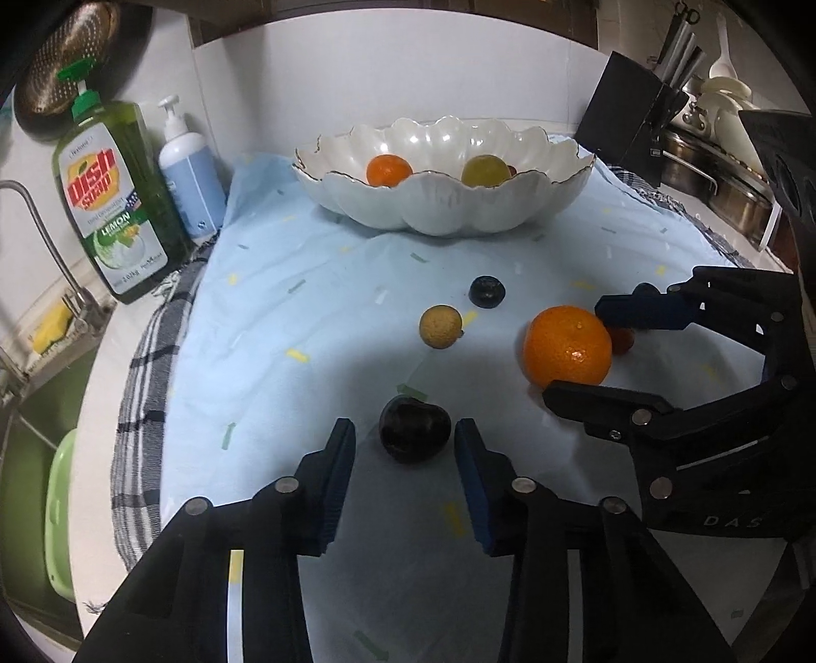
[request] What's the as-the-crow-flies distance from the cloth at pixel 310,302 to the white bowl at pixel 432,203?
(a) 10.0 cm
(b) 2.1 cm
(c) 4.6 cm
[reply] a
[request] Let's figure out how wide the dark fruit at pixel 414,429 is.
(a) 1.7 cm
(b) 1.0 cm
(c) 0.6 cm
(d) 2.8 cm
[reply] d
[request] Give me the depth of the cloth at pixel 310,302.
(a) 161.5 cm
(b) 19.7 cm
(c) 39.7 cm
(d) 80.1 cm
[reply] b
